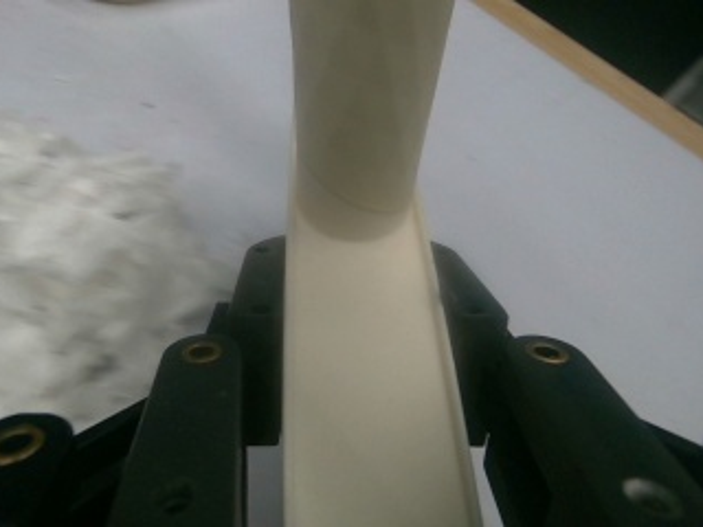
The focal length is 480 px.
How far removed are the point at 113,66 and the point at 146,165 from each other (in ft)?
0.22

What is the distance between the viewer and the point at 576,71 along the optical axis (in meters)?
0.38

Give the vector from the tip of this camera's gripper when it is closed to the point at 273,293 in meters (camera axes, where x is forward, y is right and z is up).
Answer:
(-0.026, -0.013, 0.001)

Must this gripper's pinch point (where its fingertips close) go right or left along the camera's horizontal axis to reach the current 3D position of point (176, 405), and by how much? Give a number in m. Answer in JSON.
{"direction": "left", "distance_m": 0.021}

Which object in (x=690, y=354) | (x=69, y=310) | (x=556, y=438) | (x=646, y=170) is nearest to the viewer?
(x=556, y=438)

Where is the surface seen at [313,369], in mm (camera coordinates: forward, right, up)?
(77, -6, -17)

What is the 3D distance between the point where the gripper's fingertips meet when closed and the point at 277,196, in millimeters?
98

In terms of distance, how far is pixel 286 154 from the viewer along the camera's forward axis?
0.21 meters

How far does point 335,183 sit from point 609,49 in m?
1.69

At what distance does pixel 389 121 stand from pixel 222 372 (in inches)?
1.94

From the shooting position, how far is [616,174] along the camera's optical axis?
287 mm

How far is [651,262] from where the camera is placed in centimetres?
25.0

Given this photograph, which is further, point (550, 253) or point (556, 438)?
point (550, 253)

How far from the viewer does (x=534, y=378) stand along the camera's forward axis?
0.07 m

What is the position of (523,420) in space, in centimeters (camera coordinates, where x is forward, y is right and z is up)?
(6.6, 2.3, -2.1)

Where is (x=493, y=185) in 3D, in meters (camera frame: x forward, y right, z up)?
(0.247, 0.070, 0.039)

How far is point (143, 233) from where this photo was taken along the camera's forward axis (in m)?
0.17

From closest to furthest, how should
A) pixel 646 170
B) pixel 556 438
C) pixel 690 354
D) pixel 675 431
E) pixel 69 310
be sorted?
pixel 556 438, pixel 69 310, pixel 675 431, pixel 690 354, pixel 646 170

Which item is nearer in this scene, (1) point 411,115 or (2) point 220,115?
(1) point 411,115

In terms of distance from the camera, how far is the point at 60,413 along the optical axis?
12.6 centimetres

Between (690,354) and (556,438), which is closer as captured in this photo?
(556,438)

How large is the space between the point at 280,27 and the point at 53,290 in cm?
20.2

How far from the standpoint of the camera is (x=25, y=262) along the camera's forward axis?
0.15 meters

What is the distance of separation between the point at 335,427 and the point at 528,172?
0.23 m

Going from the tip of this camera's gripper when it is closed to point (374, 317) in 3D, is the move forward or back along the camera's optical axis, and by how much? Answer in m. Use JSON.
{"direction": "back", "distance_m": 0.028}

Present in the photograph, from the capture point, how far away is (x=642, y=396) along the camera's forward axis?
0.652 ft
